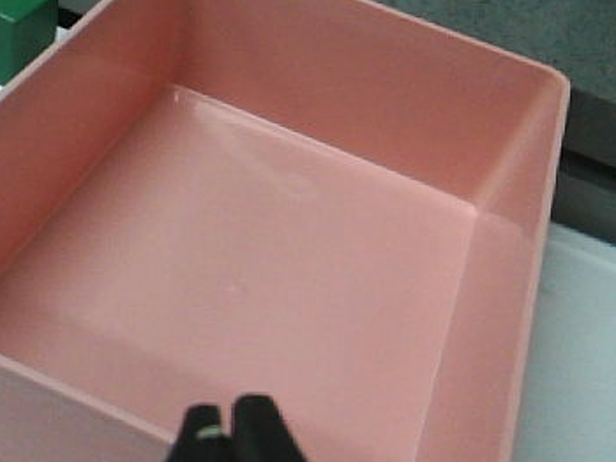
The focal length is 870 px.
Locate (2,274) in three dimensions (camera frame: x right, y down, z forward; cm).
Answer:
(-14.9, 2.1, 41.5)

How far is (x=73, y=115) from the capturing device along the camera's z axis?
0.43 m

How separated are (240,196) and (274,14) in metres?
0.11

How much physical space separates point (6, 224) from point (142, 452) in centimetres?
17.3

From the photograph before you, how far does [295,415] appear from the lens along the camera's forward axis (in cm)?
40.8

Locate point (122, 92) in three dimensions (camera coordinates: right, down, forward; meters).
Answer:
(-0.106, -0.080, 0.491)

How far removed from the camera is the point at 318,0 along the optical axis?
1.651 feet

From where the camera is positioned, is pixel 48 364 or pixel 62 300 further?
pixel 62 300

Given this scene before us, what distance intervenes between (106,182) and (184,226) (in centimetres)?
5.2

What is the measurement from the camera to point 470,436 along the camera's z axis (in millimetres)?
347

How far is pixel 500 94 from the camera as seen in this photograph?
0.51 metres

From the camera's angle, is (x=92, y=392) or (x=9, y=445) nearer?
(x=9, y=445)

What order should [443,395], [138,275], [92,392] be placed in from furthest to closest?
[138,275], [443,395], [92,392]

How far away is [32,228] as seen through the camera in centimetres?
43.5

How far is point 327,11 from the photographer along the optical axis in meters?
0.51

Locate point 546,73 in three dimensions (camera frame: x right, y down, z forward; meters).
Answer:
(0.131, -0.087, 0.498)

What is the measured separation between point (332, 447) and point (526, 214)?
0.482ft

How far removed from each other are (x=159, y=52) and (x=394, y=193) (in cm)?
16.9

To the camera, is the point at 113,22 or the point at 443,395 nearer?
the point at 443,395

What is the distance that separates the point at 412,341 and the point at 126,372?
15.3cm

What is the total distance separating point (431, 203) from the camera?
551 millimetres

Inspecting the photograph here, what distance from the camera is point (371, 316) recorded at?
46.8cm

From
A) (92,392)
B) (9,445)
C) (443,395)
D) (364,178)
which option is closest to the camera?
(9,445)
